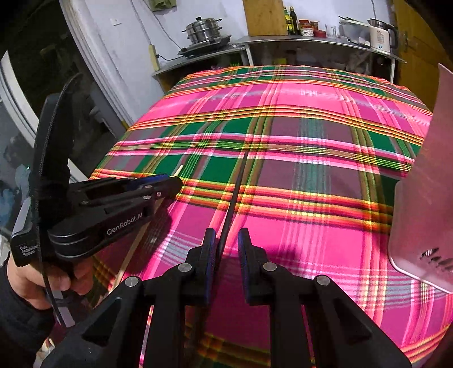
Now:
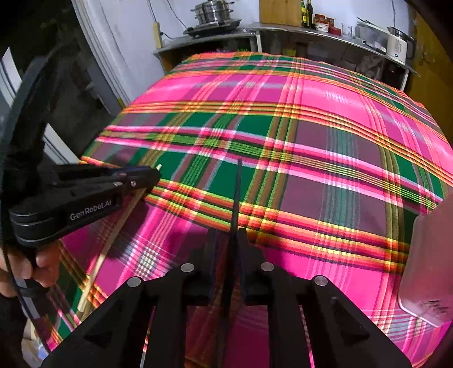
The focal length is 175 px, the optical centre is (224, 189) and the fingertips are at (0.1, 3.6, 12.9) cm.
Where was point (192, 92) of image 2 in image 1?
[187, 107]
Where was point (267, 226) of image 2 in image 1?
[247, 198]
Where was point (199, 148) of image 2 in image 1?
[193, 149]
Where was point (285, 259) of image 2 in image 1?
[262, 224]
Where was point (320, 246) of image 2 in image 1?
[294, 210]
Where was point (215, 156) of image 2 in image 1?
[205, 153]
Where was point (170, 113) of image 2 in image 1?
[170, 126]
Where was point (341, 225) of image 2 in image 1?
[312, 192]
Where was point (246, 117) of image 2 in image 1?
[230, 121]
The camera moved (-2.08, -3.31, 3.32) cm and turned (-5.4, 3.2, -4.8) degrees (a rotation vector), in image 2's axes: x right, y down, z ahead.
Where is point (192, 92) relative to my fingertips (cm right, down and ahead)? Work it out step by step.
Match in image 1: (187, 107)
Lens distortion: too large to triangulate
Depth ~ 26.1 cm
Right of the camera ~ -5.4 cm
Down from the camera ~ -16.5 cm
Offset = (right, down, depth) - fingertips = (-5.4, -16.5, 26.1) - (0.1, 3.6, 12.9) = (-5.5, -20.1, 13.2) cm
Between the fingers? no
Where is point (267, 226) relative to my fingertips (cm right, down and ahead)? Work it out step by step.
Match in image 1: (247, 198)
Lens distortion: small
Corrected for the turn = (247, 198) rotated by (5.4, -3.2, 4.8) degrees = (237, 183)
Disparity in y = 183 - 226 = -43 px
Pixels from centre = 183 - 189 = -6 px
Depth = (focal length * move down - pixels from centre * move ahead) / disparity = (175 * (-3.31) - (-6) * 3.32) / (-43) = (-579.25 - (-19.92)) / (-43) = -559.33 / (-43) = 13.0 cm
Right of the camera = (x - centre x) * depth / focal length = (267 - 224) * 13.0 / 175 = 3.2 cm
Down from the camera = (y - centre y) * depth / focal length = (226 - 189) * 13.0 / 175 = 2.7 cm
Offset = (right, down, depth) - fingertips = (3.2, 2.7, 13.0) - (0.1, 3.6, 12.9) = (3.1, -0.9, 0.1) cm
Between the fingers? maybe
